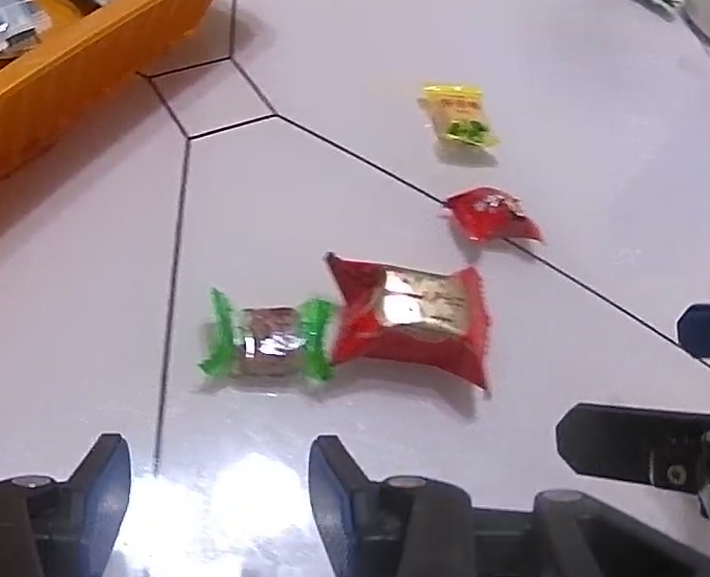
**From the spot at pixel (416, 91), how far is the spot at pixel (475, 340), in cm? Tell me briefly.**
About 16.1 cm apart.

**Find which of the spot at pixel (49, 239) and the spot at pixel (416, 91) lies farther from the camera. Answer in a sentence.**
The spot at pixel (416, 91) is farther.

**Estimate how far from the lens the spot at pixel (356, 451) is. Report lengths in cm. Tell me briefly.**
23.7 cm, roughly.

**Does the spot at pixel (646, 246) appear deeper in the image than the spot at pixel (666, 151)?**
no

